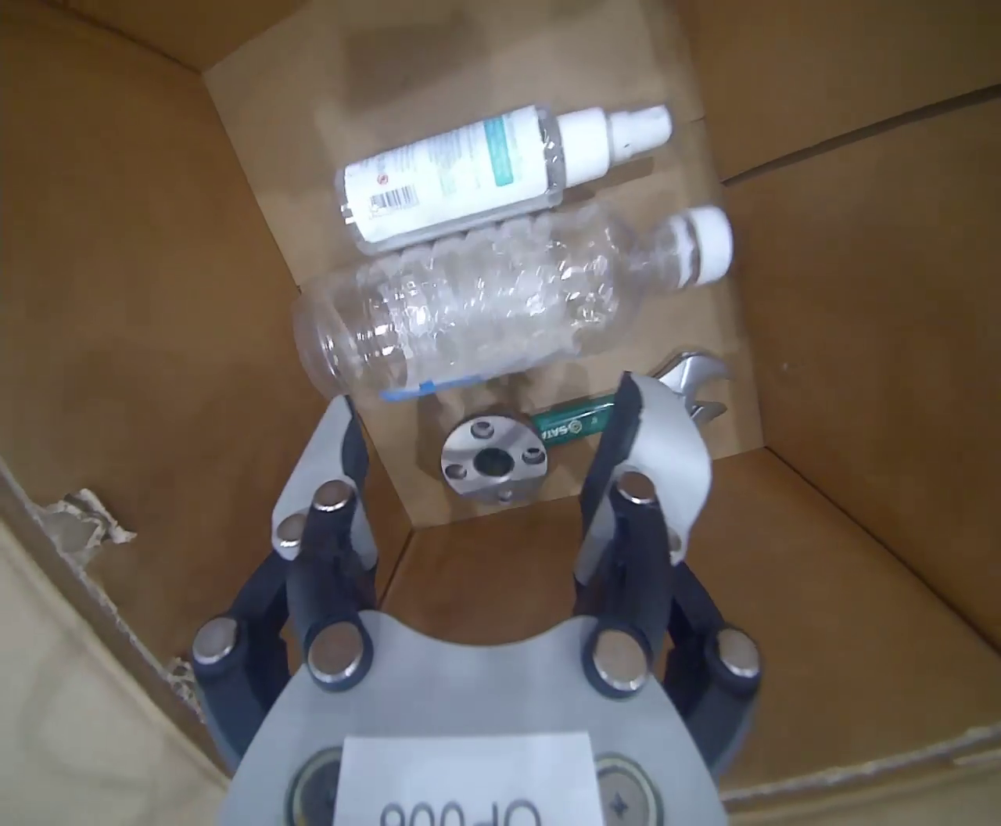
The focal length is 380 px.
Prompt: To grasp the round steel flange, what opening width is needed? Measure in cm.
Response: Roughly 5.6 centimetres

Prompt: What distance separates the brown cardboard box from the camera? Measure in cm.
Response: Roughly 12.1 centimetres

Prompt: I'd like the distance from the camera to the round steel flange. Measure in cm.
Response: Roughly 19.9 centimetres

